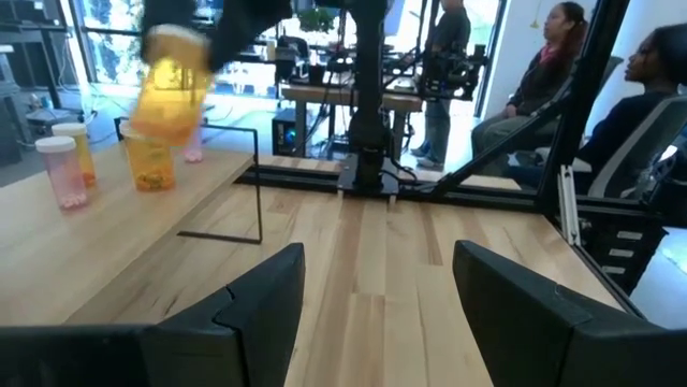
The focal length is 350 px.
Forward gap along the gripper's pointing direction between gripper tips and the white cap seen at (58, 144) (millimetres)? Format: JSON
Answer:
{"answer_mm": 195}
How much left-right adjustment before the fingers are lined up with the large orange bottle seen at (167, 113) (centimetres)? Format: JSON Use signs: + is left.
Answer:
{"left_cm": 12.4}
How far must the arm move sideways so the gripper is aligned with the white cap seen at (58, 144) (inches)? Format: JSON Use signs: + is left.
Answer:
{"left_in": 10.2}
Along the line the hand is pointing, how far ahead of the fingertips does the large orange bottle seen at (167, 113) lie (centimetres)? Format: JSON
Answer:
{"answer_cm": 12.7}
